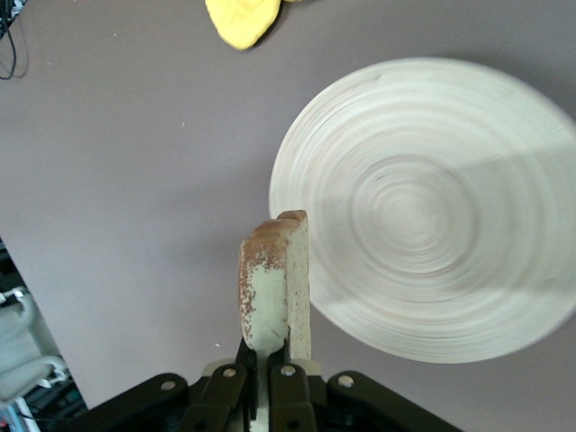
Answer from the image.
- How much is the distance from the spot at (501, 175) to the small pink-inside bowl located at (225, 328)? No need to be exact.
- I can't spot any small pink-inside bowl.
- What depth does the camera see the toast at? No need to be exact.
- 13 cm
- The plate located at (432, 207) or the spot at (4, 240): which one is farther away from the camera?
- the spot at (4, 240)
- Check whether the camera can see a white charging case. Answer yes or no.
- no
